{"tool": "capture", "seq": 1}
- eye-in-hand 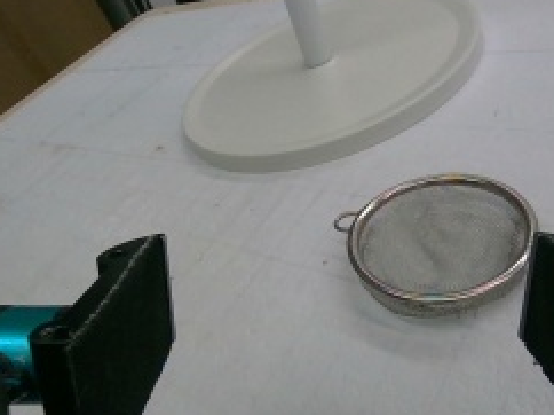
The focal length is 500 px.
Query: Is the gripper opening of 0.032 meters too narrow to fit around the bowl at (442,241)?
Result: yes
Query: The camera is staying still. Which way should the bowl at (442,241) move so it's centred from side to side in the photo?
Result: left
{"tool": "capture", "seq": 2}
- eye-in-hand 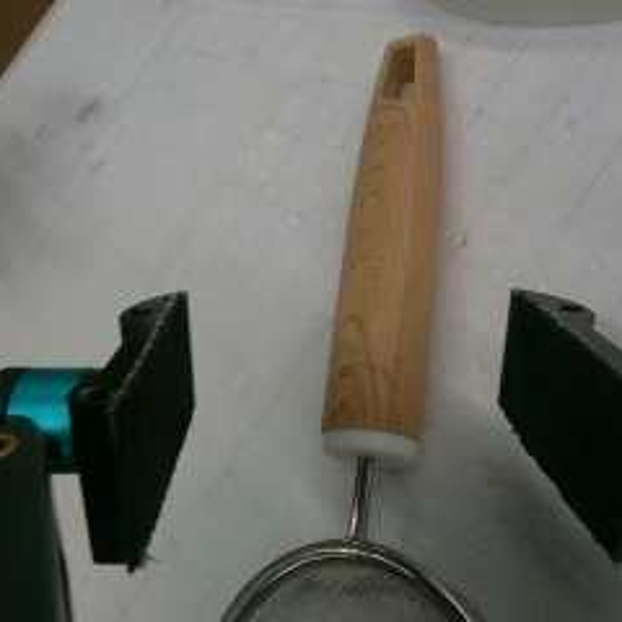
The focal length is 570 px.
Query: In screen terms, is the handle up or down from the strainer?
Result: up
